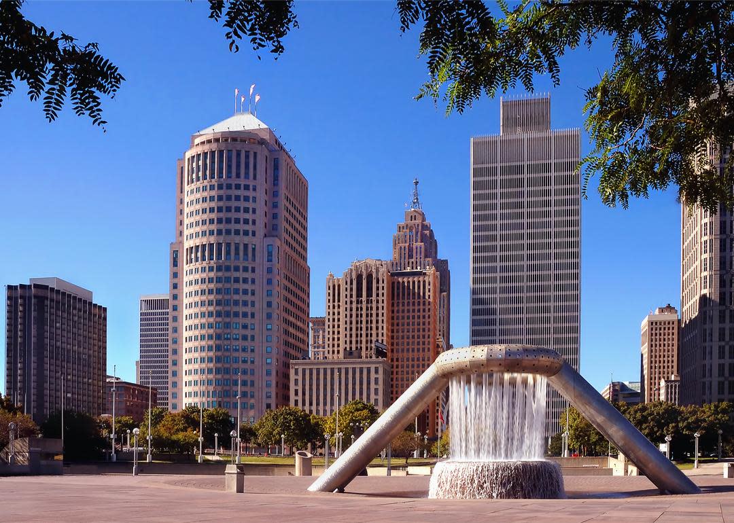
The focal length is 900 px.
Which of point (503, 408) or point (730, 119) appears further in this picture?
point (503, 408)

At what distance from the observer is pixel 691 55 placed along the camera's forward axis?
820 cm

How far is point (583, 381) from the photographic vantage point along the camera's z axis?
125ft

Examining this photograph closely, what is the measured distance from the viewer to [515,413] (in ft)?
129

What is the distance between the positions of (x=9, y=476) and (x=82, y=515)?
37506 mm

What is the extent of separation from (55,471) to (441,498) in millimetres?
36105

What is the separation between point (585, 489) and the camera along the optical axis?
4759 cm

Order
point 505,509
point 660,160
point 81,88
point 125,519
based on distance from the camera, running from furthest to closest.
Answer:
point 505,509
point 125,519
point 660,160
point 81,88

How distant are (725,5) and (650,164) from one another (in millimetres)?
1948

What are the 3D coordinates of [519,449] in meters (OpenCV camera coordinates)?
(7.15, 8.81, 42.16)

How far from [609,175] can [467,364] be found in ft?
92.3

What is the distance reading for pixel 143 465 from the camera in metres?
70.4

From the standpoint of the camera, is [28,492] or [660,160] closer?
[660,160]

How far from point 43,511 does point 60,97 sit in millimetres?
17515

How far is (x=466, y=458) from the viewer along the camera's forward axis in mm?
41000

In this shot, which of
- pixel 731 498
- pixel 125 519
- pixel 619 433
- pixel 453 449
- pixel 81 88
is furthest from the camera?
pixel 453 449

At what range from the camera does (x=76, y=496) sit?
3027 cm

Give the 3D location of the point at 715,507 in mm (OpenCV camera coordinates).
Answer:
(9731, 6850, 25078)

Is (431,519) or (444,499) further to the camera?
(444,499)

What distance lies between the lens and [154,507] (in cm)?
2430

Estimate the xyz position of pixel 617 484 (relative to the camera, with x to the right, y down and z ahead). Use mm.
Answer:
(13609, 12132, 48875)

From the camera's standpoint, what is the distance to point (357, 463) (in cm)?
3862

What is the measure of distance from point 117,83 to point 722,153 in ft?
19.5
